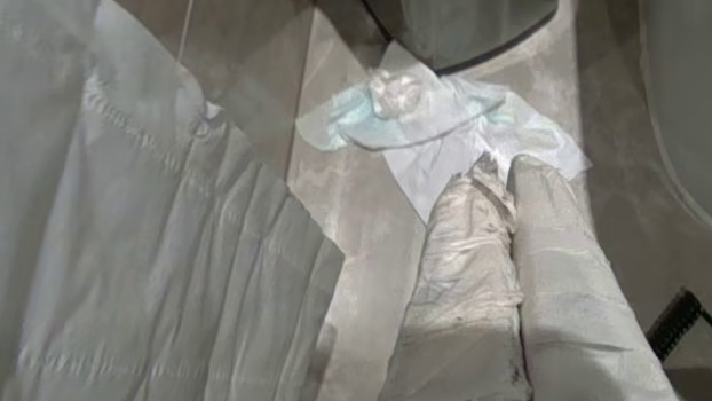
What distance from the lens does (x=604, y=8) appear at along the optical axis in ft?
2.459

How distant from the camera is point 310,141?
2.423 feet

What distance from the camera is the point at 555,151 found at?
705 mm

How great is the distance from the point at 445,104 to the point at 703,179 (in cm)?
25.1

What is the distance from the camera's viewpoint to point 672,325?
0.653 metres

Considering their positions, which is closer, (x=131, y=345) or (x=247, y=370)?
(x=131, y=345)

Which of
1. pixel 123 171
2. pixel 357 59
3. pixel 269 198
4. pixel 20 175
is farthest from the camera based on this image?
pixel 357 59

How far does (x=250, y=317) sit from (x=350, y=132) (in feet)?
1.505

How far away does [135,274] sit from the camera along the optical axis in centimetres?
19.0

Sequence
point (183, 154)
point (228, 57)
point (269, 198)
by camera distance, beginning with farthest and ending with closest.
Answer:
point (228, 57), point (269, 198), point (183, 154)

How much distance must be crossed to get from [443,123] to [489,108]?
0.047 meters

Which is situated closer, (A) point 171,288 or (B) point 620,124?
(A) point 171,288

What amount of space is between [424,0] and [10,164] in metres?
0.517

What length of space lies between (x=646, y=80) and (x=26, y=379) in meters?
0.688

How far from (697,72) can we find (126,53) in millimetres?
563

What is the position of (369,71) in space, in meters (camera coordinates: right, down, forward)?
(0.014, -0.129, 0.750)

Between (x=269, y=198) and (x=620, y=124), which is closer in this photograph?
(x=269, y=198)

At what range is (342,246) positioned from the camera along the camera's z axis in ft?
2.318

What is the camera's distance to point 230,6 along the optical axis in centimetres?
54.1

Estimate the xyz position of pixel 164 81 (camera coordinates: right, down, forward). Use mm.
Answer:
(-48, -30, 193)

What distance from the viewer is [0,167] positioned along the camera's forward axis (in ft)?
0.442

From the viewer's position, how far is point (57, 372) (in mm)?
161

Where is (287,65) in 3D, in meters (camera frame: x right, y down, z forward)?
(-0.062, -0.125, 0.704)
